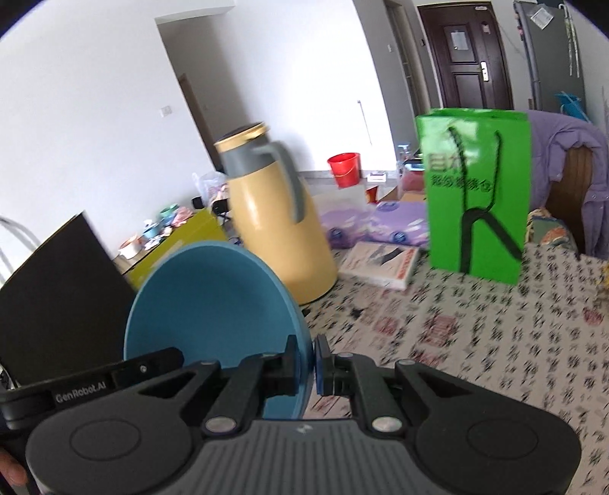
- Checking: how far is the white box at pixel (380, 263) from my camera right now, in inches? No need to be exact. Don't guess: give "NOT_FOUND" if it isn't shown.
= 20
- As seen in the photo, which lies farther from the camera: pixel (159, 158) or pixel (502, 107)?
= pixel (502, 107)
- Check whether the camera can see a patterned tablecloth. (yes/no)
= yes
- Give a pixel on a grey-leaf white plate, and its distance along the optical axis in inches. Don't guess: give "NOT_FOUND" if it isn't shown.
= NOT_FOUND
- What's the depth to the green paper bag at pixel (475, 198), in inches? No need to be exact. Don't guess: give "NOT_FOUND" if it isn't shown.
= 14
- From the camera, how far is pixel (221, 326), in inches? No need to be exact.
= 8
